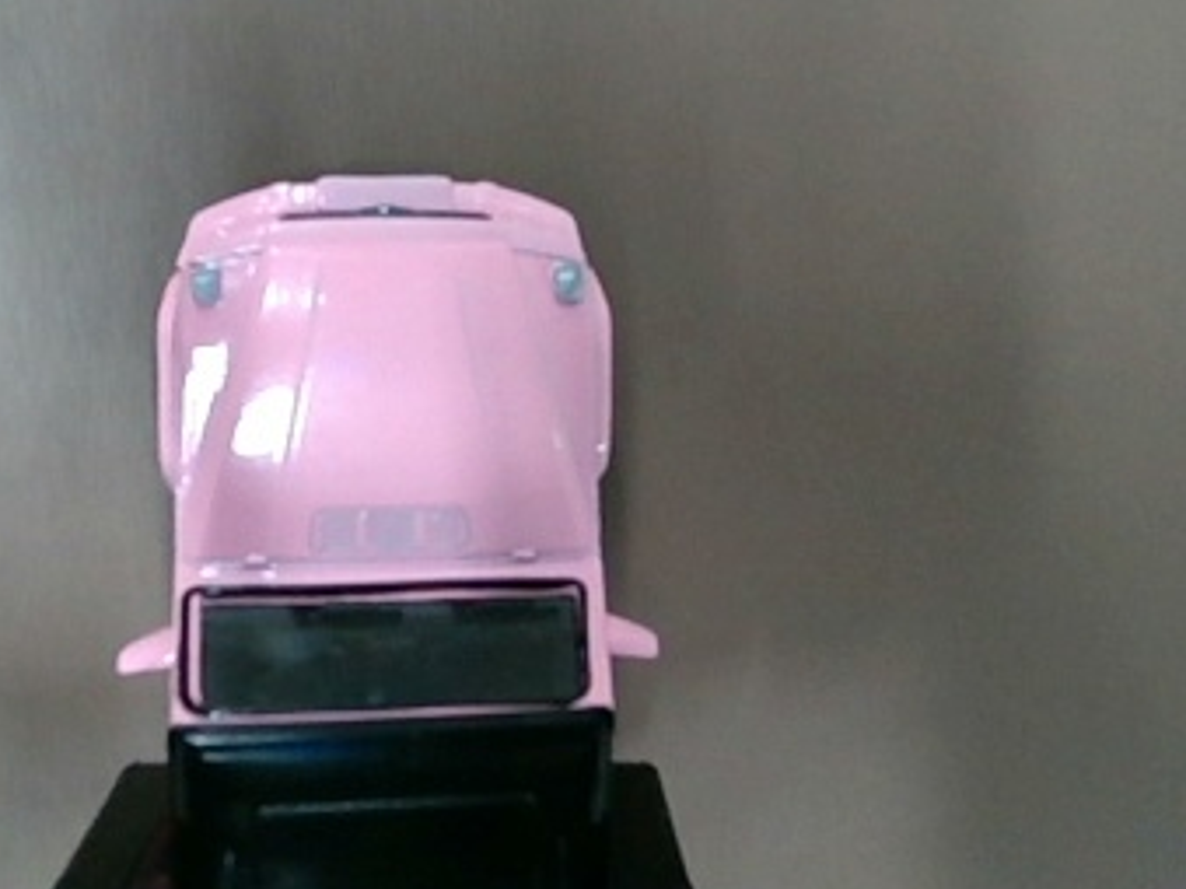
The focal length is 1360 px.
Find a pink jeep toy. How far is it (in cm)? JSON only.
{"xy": [379, 341], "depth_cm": 14.3}
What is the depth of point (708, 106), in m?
0.173
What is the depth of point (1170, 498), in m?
0.188
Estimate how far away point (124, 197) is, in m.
0.165
